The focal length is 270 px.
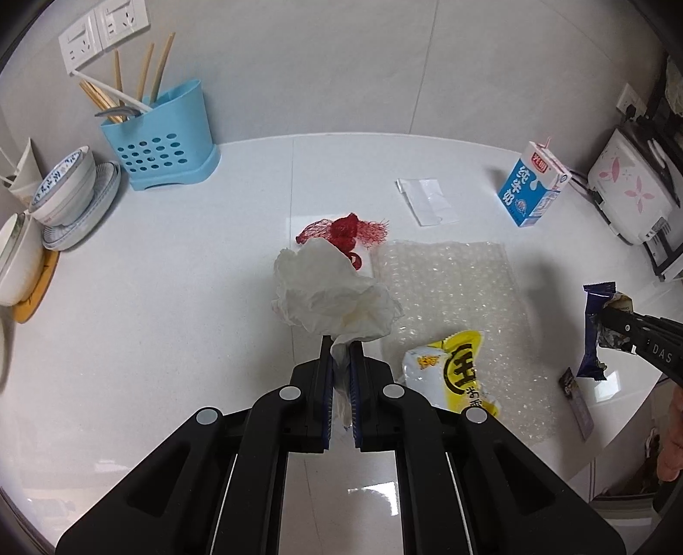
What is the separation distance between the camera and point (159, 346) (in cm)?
20.8

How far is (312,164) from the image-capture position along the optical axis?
1.116ft

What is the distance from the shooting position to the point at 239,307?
23.5 centimetres

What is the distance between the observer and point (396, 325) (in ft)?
0.768

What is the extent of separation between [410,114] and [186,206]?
1.187ft

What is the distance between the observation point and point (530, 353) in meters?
0.223

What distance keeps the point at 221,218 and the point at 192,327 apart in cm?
13.5

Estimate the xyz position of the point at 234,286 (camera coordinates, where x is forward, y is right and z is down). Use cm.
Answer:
(24.5, -10.4, 0.9)

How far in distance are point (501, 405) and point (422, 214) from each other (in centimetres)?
22.9

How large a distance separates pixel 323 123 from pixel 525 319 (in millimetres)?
389

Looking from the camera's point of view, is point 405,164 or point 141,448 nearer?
point 141,448

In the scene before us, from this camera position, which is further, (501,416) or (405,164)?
(405,164)

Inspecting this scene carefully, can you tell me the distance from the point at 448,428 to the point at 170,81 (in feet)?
1.494

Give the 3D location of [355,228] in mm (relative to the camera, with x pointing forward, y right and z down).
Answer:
(266, 14, -50)

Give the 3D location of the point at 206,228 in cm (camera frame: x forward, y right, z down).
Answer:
(27.9, -15.6, -5.7)

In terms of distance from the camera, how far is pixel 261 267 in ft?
0.841

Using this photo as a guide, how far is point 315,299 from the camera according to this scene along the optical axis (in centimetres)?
10.4

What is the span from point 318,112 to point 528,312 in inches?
15.51

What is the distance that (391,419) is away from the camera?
68 millimetres

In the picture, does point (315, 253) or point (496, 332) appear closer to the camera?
point (315, 253)

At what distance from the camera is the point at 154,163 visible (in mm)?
278

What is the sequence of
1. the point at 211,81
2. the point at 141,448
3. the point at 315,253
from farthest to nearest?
the point at 211,81 > the point at 141,448 > the point at 315,253

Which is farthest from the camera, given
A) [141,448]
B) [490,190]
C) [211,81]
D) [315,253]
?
[490,190]
